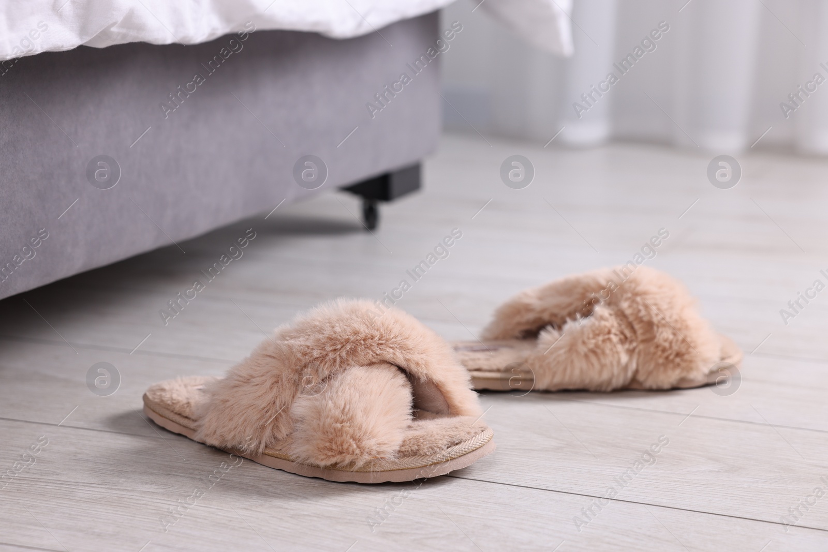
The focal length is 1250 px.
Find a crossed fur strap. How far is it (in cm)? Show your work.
Pixel: (322, 359)
Edges: (201, 406), (441, 339)
Size in pixels = √((441 - 201)² + (406 - 339)²) = 249 px
True size ≈ 16.1 cm
Distance = focal length · true size / size in pixels = 1250 · 16.1 / 249 = 80.8 cm
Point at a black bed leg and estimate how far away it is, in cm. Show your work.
Pixel: (384, 191)
Edges: (362, 205), (419, 168)
Size in pixels = √((419 - 362)² + (205 - 168)²) = 68 px
True size ≈ 7.7 cm
Distance = focal length · true size / size in pixels = 1250 · 7.7 / 68 = 141.5 cm
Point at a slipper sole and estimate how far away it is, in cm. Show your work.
Pixel: (339, 474)
Edges: (146, 412), (491, 452)
Size in pixels = √((491 - 146)² + (452 - 412)²) = 347 px
True size ≈ 21.5 cm
Distance = focal length · true size / size in pixels = 1250 · 21.5 / 347 = 77.4 cm
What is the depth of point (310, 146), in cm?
118.4
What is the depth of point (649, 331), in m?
0.909
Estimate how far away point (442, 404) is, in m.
0.821
